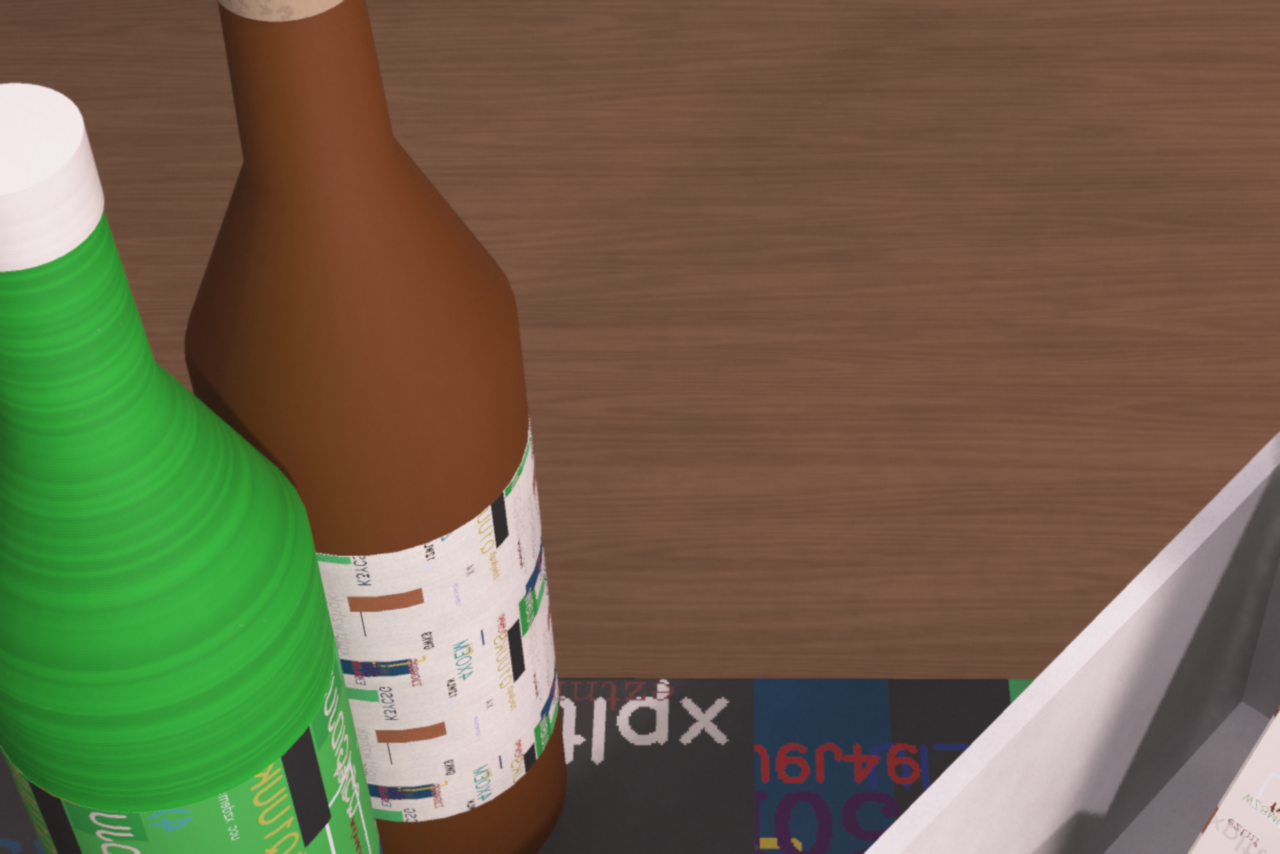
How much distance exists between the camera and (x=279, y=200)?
479 mm

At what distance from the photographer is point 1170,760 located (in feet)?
2.104

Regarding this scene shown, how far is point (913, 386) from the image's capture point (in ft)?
5.494

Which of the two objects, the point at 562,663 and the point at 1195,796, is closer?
the point at 1195,796

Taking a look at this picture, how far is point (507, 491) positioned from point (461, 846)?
0.127 metres

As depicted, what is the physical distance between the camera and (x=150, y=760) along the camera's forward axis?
0.470 m

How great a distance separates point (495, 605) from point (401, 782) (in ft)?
0.212

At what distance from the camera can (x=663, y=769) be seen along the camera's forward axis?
0.664 meters

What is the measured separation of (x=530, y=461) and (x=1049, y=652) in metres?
1.009

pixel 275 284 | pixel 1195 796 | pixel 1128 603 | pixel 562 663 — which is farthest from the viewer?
pixel 562 663

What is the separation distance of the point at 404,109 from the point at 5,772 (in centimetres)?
128.7

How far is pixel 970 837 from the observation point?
53.7 centimetres

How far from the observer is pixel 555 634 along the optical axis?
1.534 m

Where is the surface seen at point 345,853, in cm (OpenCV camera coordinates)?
(-6.8, 9.9, 53.7)

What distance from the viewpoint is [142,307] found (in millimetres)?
1760

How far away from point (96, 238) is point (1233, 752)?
384 mm

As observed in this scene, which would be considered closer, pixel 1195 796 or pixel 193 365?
pixel 193 365

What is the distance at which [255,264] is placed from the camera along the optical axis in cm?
48.9

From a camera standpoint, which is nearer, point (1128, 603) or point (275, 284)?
point (275, 284)

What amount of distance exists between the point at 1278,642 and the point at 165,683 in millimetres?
329

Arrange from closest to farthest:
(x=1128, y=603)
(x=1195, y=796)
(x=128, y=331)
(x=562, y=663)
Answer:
(x=128, y=331), (x=1128, y=603), (x=1195, y=796), (x=562, y=663)

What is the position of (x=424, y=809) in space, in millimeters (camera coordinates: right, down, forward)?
(-56, 100, 605)

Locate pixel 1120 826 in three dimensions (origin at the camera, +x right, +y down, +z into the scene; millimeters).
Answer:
(132, 110, 636)
